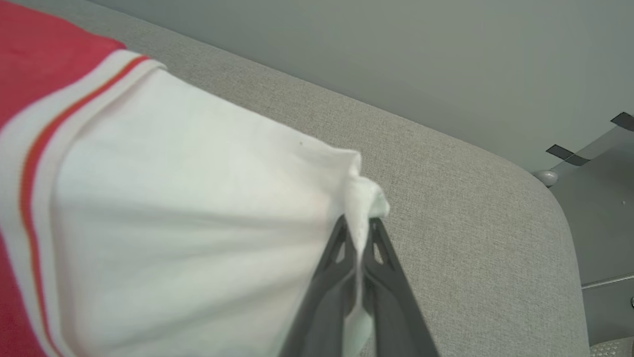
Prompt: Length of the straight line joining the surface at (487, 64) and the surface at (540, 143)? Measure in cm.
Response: 16.7cm

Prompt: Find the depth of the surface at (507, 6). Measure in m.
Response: 0.332m

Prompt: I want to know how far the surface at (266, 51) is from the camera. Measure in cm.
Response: 51.7cm

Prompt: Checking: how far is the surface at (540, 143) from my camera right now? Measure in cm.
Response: 45.4cm

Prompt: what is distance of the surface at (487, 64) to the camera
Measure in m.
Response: 0.394m

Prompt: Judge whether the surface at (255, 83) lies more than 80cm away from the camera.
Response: no

